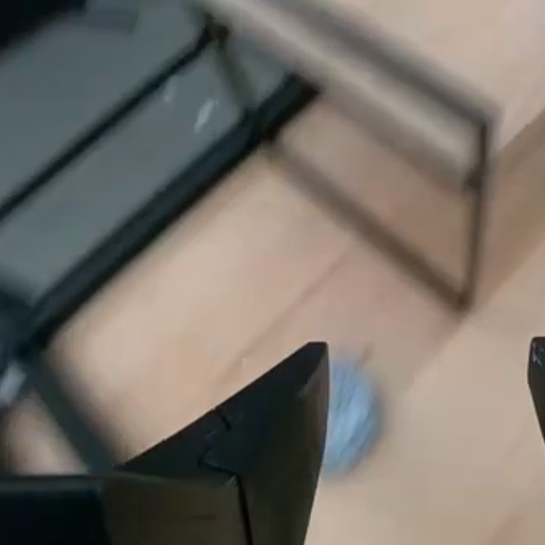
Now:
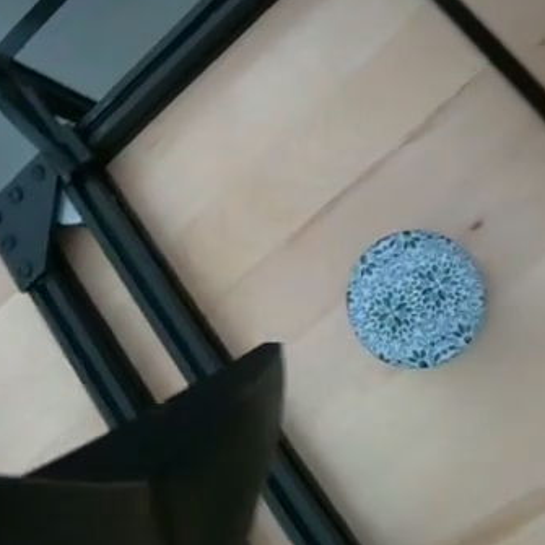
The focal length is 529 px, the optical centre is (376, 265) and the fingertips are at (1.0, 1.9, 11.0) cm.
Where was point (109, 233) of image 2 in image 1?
[47, 394]
